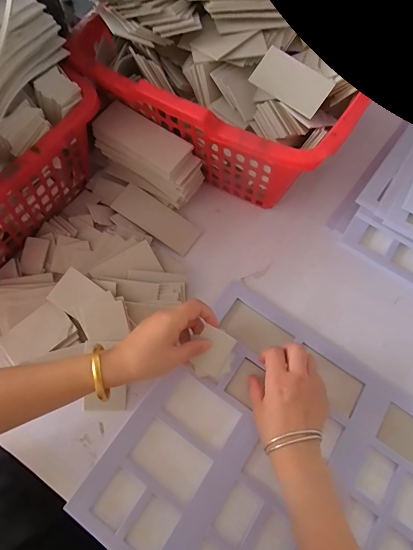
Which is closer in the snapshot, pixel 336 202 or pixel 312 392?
pixel 312 392

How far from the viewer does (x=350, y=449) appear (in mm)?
410

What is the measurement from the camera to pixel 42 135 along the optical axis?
377 millimetres

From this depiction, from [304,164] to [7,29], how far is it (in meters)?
0.339

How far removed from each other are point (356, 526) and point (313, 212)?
43.5cm

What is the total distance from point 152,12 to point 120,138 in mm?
160

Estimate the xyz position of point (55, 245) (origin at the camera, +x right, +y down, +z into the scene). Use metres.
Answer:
(-0.213, -0.041, 0.456)

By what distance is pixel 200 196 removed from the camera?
540mm

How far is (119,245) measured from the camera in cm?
45.6

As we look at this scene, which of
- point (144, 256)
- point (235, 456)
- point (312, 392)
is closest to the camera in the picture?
point (312, 392)

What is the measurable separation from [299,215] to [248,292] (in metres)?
0.166

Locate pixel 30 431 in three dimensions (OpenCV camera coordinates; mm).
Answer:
(-215, 192, 398)

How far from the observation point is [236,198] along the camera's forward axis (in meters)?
0.551

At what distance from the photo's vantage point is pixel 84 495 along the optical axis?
0.373m

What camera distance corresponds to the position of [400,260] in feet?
1.547

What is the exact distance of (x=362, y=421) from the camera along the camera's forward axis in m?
0.424

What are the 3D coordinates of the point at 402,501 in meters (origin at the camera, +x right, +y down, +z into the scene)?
(0.240, 0.277, 0.397)

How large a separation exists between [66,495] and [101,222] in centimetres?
35.3

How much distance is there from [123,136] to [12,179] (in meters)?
0.190

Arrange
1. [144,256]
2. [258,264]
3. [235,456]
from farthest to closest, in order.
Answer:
[258,264]
[144,256]
[235,456]

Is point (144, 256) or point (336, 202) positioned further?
point (336, 202)

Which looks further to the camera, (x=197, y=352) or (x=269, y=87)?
(x=269, y=87)

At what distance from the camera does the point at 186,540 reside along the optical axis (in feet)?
1.186
